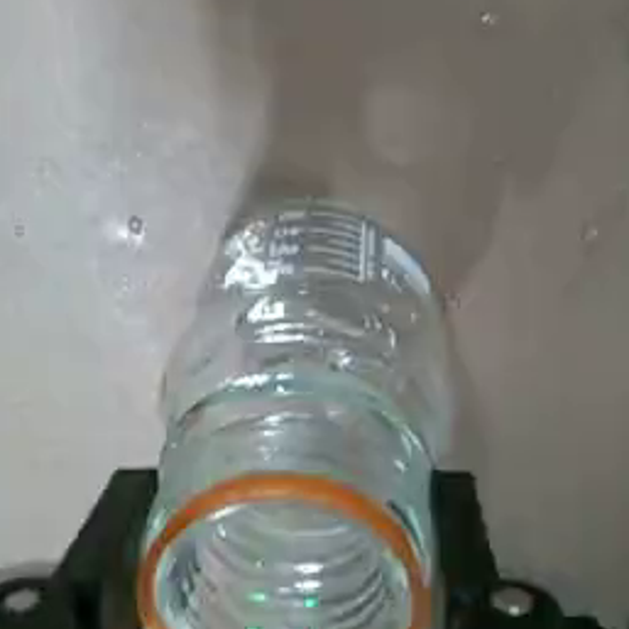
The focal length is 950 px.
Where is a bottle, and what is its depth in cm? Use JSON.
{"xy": [285, 576], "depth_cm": 14.5}
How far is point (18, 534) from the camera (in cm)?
25.4
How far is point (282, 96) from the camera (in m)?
0.209
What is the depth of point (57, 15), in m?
0.203
